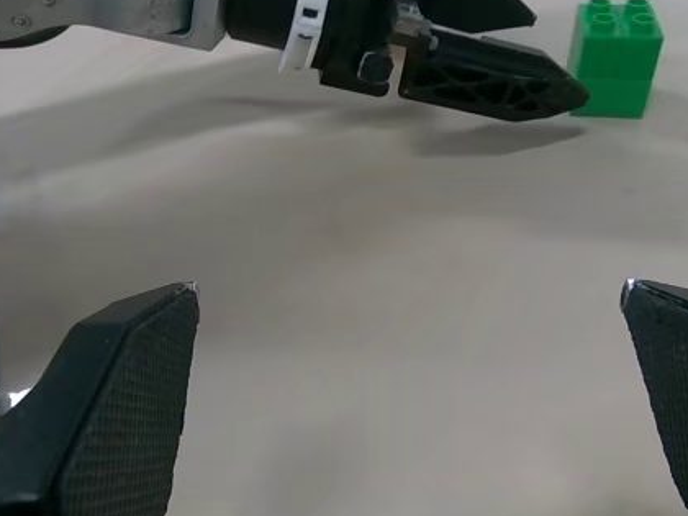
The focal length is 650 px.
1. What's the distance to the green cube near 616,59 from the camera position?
Its depth is about 10.2 inches.
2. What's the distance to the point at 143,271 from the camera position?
Its depth is about 9.0 inches.
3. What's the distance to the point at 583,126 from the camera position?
Its depth is about 10.7 inches.
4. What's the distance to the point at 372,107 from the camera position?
Its depth is about 11.4 inches.
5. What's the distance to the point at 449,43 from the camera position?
Its depth is about 8.8 inches.
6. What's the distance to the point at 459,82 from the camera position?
Its depth is about 9.3 inches.
